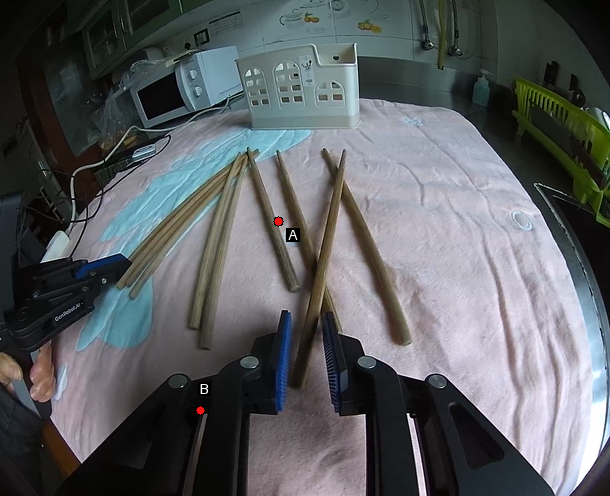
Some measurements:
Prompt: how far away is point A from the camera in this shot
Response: 19.9 cm.

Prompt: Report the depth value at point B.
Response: 6.1 cm.

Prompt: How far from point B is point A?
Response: 16.2 cm.

